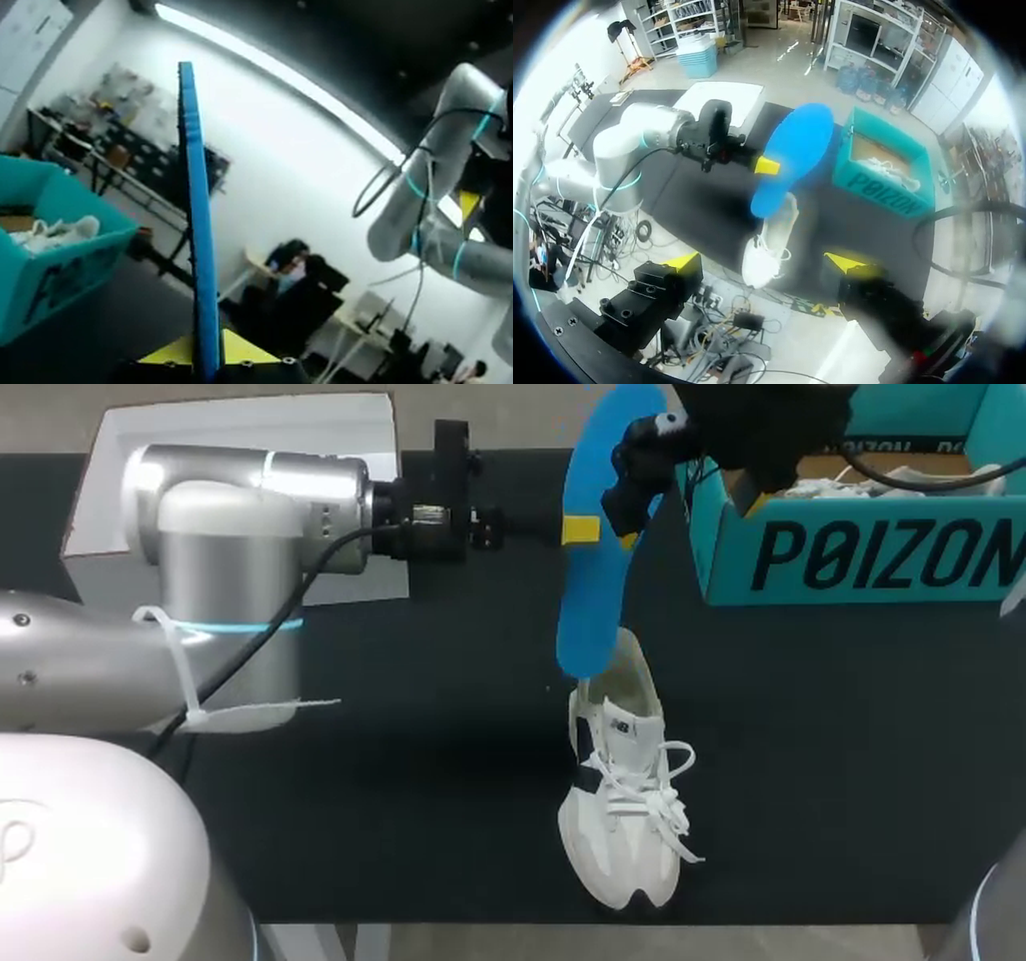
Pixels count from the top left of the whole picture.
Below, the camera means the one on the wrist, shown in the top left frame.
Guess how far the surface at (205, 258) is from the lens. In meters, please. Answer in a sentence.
The camera sees the surface at (205, 258) at a depth of 0.079 m.
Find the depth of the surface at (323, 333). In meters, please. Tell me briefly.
The surface at (323, 333) sits 3.157 m from the camera.
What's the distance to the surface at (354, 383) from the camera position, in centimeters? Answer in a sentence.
The z-distance from the camera to the surface at (354, 383) is 313.0 cm.
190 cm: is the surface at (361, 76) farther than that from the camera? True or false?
true
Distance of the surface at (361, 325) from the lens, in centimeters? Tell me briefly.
The surface at (361, 325) sits 292.0 cm from the camera.
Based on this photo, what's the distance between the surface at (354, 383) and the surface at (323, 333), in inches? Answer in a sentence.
The vector from the surface at (354, 383) to the surface at (323, 333) has a length of 36.9 in.
